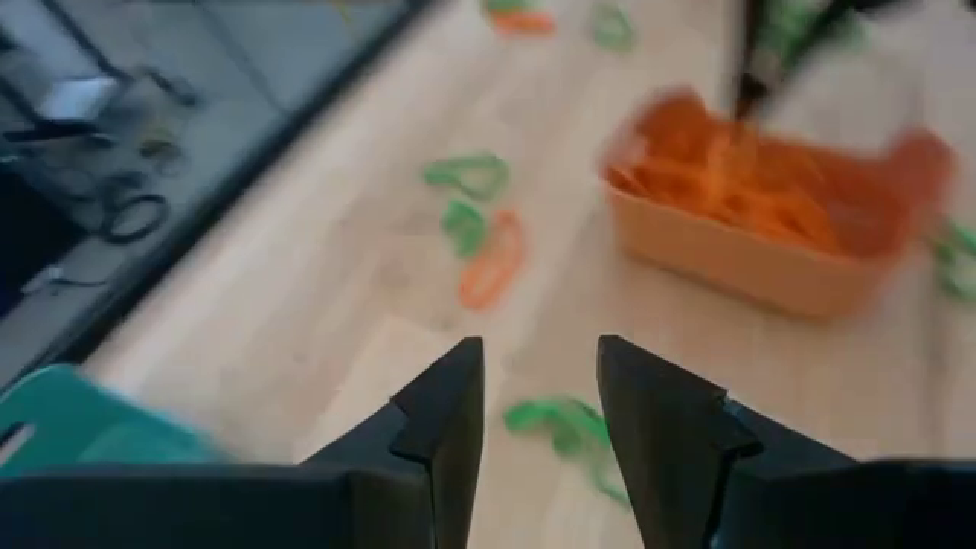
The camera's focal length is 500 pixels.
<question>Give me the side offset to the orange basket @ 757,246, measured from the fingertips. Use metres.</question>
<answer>right 0.112</answer>
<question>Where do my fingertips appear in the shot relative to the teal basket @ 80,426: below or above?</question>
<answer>above</answer>
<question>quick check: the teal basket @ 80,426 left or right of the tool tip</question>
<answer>left</answer>
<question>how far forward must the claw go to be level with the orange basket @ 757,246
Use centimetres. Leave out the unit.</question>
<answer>12.2</answer>
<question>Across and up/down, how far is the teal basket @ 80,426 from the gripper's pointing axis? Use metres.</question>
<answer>left 0.258, down 0.128</answer>
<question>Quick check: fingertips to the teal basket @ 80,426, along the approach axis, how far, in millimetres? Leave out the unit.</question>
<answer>148</answer>
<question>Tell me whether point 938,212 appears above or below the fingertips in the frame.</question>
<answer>above</answer>
